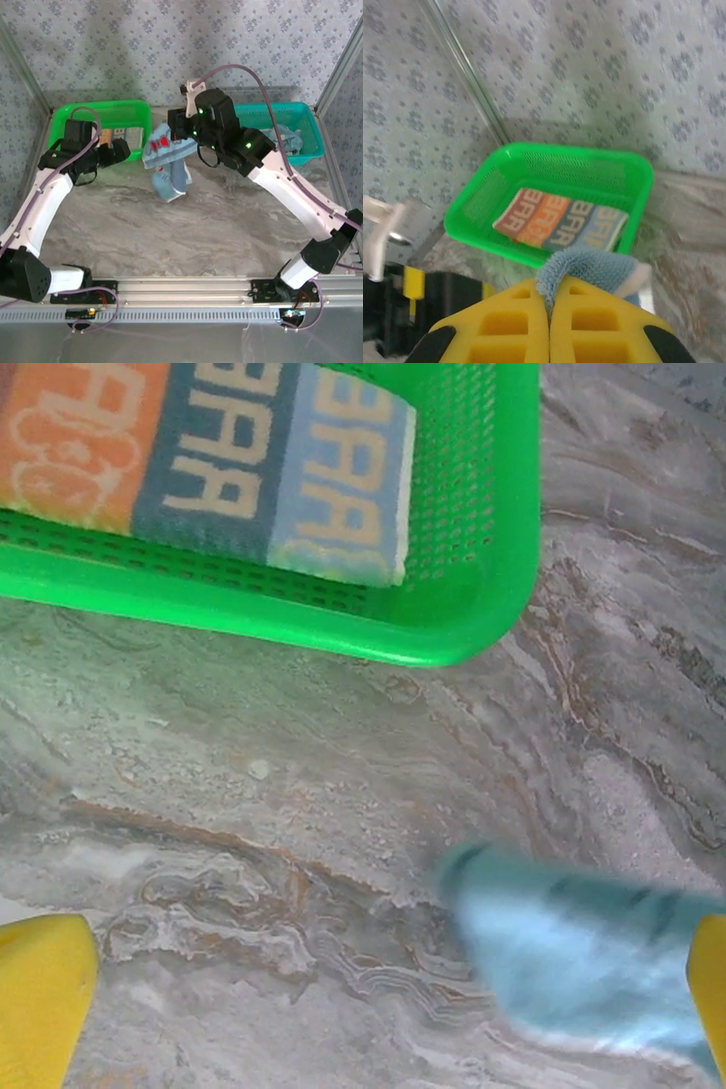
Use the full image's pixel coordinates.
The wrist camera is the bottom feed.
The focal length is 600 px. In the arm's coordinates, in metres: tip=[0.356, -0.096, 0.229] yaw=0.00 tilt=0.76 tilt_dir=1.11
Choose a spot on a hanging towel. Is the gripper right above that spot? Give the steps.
Hanging towel: at (572, 954)
Going straight down, the gripper lands at: (220, 888)
Gap right in the picture ≈ 0.164 m
Gap up in the picture ≈ -0.033 m
Picture right, in the arm's axes = (cos(yaw), sin(yaw)) = (cos(0.00), sin(0.00)) = (1.000, 0.000)
Picture up, in the arm's axes = (-sin(yaw), cos(yaw)) = (0.000, 1.000)
Move = gap right · picture right + gap up · picture up = 0.164 · (1.000, 0.000) + (-0.033) · (0.000, 1.000) = (0.164, -0.033) m
New position = tip + move = (0.356, -0.096) + (0.164, -0.033) = (0.520, -0.129) m
Distance to move = √(0.164² + (-0.033)²) = 0.167 m
Lined up (within 0.02 m)? 0.167 ≥ 0.02, so no
